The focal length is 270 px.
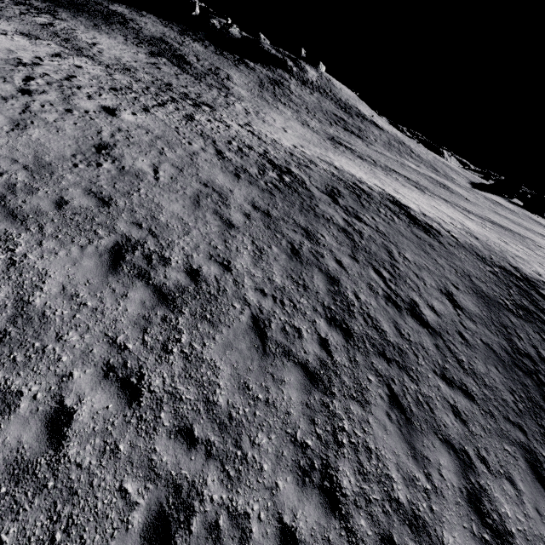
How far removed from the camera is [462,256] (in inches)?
634

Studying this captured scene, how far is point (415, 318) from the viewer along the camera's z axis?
391 inches

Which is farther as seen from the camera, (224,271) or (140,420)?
(224,271)

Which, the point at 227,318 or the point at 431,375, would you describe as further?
the point at 431,375

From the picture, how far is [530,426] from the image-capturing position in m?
8.19

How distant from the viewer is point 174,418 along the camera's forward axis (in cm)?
494

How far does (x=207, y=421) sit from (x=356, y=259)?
8622mm

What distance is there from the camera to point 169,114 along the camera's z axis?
55.9 ft

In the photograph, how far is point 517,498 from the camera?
21.1 feet

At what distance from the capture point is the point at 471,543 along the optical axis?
5410 millimetres

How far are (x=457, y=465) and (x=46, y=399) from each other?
28.6ft

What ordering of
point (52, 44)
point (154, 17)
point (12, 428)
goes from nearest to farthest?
point (12, 428) → point (52, 44) → point (154, 17)

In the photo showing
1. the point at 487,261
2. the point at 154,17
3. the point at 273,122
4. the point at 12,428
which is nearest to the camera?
the point at 12,428

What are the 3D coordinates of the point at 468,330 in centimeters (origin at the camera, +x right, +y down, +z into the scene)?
(761, 226, 1057)

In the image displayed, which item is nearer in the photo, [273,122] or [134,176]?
[134,176]

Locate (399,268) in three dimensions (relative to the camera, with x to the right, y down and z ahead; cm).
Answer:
(572, -17, 1223)

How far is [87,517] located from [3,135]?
10895 millimetres

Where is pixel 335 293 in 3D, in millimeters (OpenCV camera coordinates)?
(2141, 714, 9320)

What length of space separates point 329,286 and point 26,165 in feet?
32.9

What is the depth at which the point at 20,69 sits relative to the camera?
43.9ft

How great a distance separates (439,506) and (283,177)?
1456cm

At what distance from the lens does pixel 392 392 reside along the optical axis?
23.9 feet

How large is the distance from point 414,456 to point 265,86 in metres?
58.4
